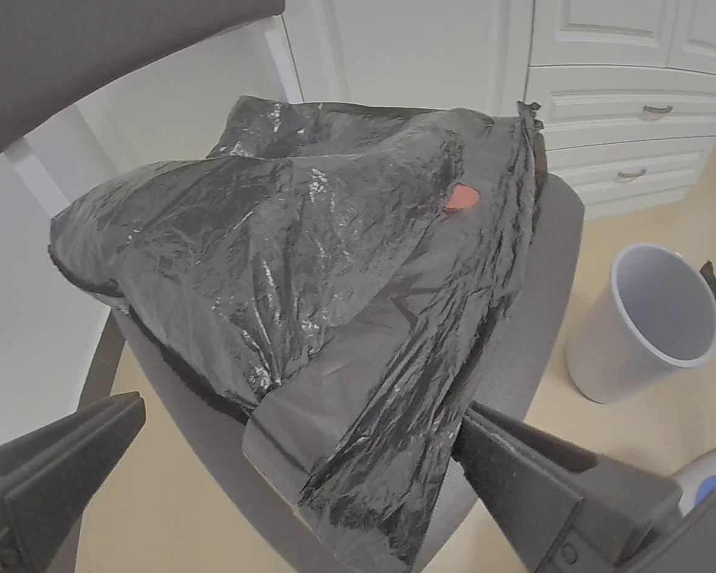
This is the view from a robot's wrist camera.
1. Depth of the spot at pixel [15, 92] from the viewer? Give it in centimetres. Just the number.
12.7
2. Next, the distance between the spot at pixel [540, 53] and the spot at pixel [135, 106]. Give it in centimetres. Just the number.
70.7
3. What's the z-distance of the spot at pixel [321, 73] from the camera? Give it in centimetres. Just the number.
42.2
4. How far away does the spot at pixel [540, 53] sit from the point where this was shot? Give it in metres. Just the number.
0.433
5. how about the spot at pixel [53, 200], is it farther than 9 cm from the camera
Yes.
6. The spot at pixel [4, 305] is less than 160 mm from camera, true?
No.
